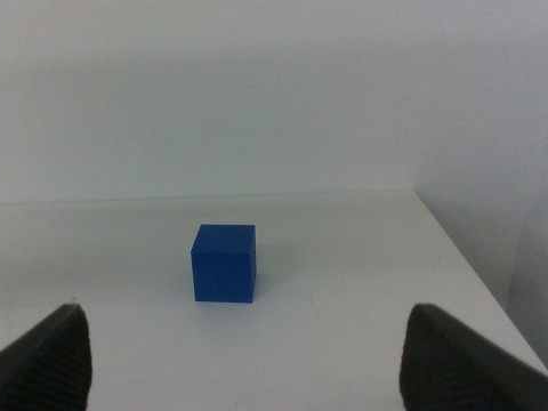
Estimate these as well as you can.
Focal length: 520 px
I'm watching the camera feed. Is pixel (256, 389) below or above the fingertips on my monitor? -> Below.
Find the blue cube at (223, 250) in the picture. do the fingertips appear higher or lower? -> Lower.
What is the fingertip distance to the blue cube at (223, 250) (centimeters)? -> 30.5 centimetres.
